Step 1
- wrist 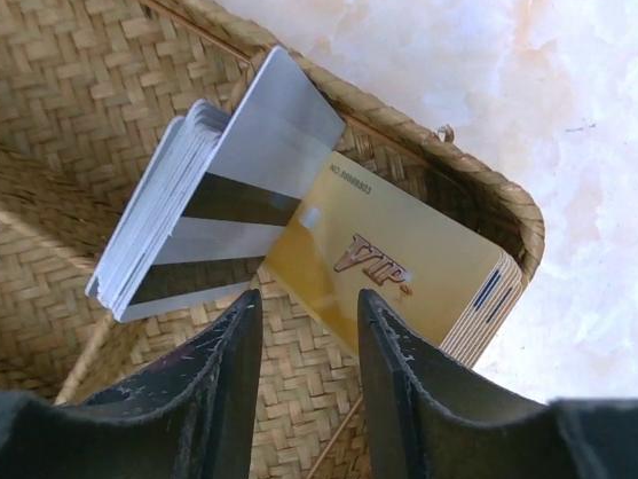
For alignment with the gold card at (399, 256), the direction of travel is right.
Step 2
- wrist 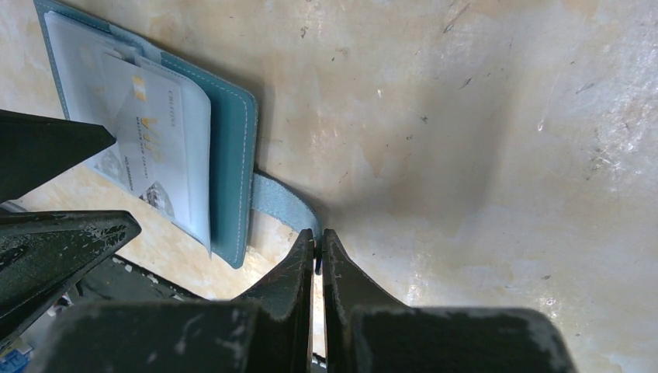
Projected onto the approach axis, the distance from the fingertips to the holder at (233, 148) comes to 3 centimeters.
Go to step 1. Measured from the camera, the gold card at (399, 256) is 16 centimeters away.
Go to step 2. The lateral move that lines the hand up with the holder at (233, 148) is 4 centimeters to the left.
